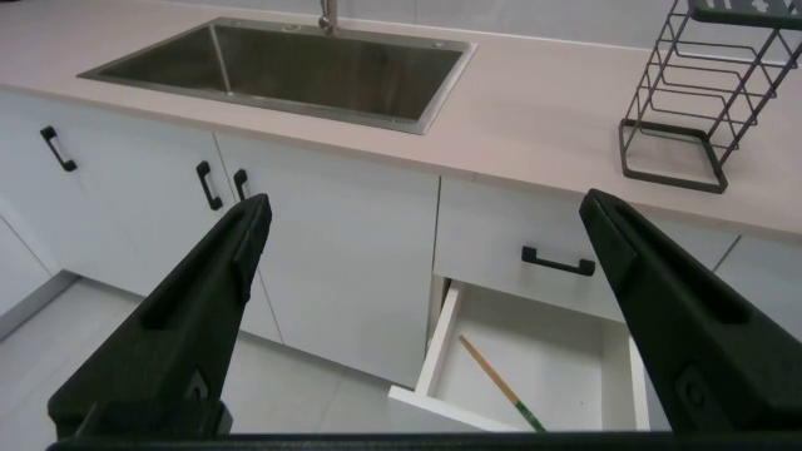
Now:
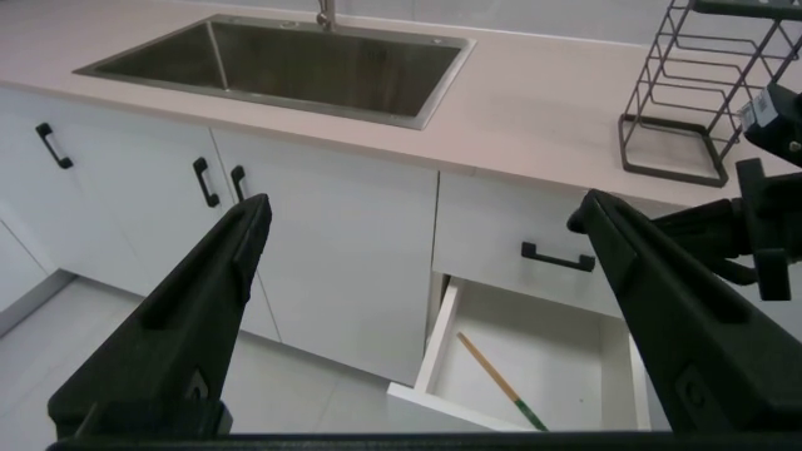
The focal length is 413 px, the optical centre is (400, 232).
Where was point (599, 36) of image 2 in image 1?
[600, 41]
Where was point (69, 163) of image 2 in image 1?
[73, 166]
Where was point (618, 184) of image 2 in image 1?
[618, 189]
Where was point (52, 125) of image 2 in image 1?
[56, 129]
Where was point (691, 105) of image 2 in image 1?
[690, 112]
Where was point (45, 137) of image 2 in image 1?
[50, 140]
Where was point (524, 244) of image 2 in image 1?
[524, 249]
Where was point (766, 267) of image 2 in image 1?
moved
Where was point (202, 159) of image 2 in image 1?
[205, 163]
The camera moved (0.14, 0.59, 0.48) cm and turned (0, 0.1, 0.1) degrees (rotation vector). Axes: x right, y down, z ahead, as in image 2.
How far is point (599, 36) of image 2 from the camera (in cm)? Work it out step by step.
In image 1: (600, 41)
Lens distortion: small
With the camera's turn undone = (600, 41) rotated by (0, -0.1, -0.1) degrees = (599, 41)
Shift in y = 41 − 36 = 5 px, too small to triangulate
Depth ≈ 90.1 cm
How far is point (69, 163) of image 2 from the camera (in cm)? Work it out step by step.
In image 1: (73, 166)
Lens distortion: small
With the camera's turn undone = (73, 166) rotated by (0, -0.1, -0.1) degrees = (72, 166)
Shift in x = 72 − 69 = 3 px, too small to triangulate
Depth ≈ 83.9 cm
